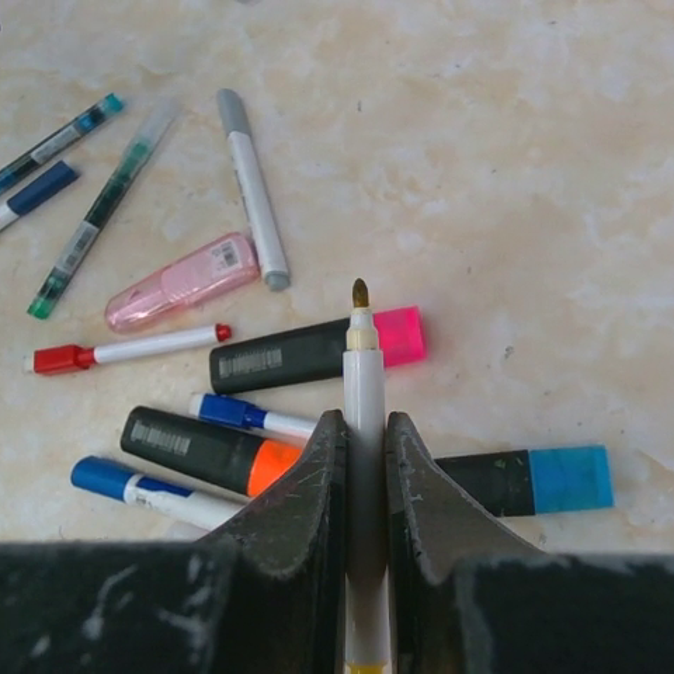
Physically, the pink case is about 8.5 centimetres in length.
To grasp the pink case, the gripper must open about 2.4 centimetres.
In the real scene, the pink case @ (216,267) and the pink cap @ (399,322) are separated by 9.9 centimetres, point to point.
